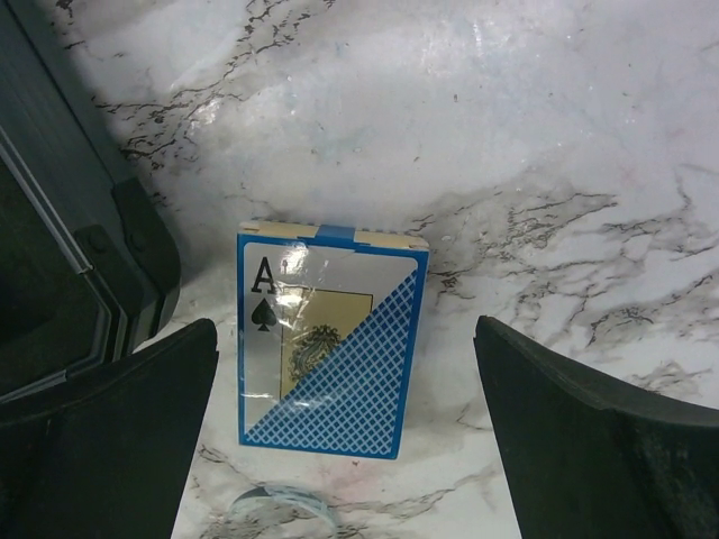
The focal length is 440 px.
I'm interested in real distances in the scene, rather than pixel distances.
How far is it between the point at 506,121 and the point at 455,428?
0.13 metres

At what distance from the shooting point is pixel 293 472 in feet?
0.68

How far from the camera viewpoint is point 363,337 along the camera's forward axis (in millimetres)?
159

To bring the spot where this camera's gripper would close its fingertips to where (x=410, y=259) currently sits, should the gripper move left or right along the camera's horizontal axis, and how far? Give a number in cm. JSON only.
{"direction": "right", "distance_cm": 2.2}

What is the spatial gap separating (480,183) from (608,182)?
47 mm

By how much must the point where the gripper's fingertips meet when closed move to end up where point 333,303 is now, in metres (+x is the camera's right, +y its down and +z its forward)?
(-0.005, -0.009, 0.006)

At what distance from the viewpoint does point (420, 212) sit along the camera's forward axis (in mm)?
165

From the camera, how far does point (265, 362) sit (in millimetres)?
163

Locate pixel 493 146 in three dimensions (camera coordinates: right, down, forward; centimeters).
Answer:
(4.6, -4.5, 15.6)

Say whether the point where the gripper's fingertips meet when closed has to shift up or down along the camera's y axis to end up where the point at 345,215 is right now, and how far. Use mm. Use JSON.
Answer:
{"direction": "up", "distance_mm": 41}

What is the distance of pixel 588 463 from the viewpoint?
0.07 meters

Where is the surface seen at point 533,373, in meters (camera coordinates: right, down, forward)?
(0.038, 0.022, 0.098)

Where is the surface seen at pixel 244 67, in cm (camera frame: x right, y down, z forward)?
(-4.1, -7.0, 15.0)

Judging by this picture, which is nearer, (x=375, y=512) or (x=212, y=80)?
(x=212, y=80)

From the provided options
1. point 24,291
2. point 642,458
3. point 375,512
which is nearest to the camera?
point 642,458

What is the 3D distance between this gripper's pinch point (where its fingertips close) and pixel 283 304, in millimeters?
24

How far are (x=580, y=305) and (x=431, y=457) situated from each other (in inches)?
3.74

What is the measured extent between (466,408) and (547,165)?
10.7 centimetres

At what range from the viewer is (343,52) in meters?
0.15

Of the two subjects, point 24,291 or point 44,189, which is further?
point 24,291

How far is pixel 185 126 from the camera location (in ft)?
0.51

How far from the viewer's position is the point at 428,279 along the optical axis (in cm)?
17.3

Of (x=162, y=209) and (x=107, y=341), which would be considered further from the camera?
(x=162, y=209)

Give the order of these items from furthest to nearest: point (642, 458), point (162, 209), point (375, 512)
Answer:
point (375, 512) → point (162, 209) → point (642, 458)

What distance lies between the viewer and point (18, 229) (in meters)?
0.11

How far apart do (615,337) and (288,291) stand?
13.4 cm

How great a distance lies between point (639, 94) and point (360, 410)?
5.92 inches
